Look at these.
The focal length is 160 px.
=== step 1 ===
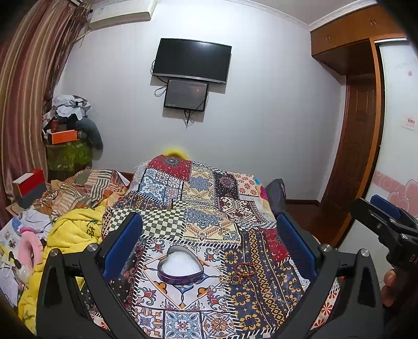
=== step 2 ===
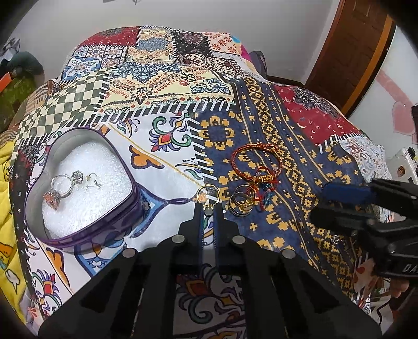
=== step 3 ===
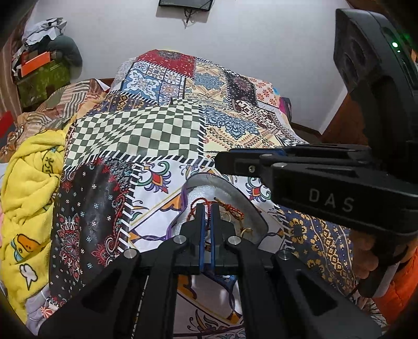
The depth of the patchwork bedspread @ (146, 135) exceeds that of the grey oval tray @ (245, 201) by 0.04 metres.
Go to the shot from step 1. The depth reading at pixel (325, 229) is 1.52 metres.
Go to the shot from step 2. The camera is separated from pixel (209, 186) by 0.14 metres.
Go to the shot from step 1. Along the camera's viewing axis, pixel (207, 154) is 1.68 metres out.
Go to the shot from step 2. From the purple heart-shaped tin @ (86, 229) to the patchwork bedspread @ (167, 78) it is 0.20 metres.
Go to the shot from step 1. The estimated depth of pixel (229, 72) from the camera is 1.42 metres.
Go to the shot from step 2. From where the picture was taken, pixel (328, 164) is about 0.15 metres away.
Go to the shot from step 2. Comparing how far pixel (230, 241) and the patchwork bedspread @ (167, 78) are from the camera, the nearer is pixel (230, 241).
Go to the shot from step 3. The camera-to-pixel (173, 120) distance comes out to 0.24 metres.
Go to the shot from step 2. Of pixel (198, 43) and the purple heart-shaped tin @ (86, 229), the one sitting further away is pixel (198, 43).
